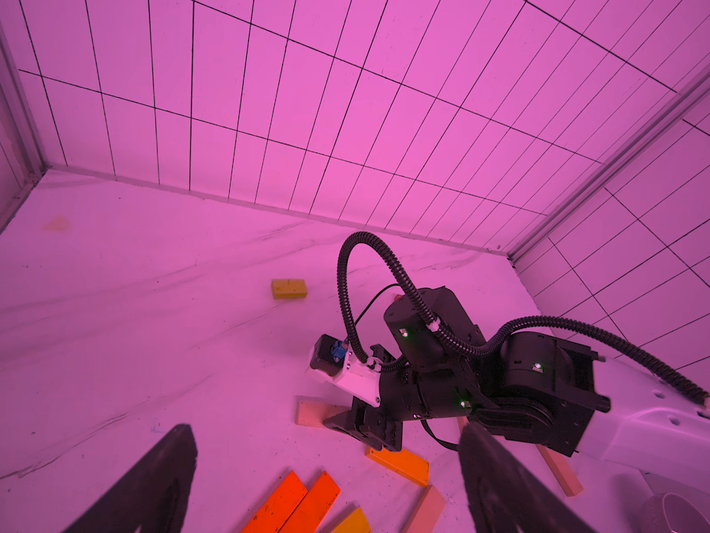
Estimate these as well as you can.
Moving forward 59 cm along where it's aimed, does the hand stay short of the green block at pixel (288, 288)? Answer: No
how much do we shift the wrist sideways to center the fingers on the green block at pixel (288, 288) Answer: Left 5.5 cm
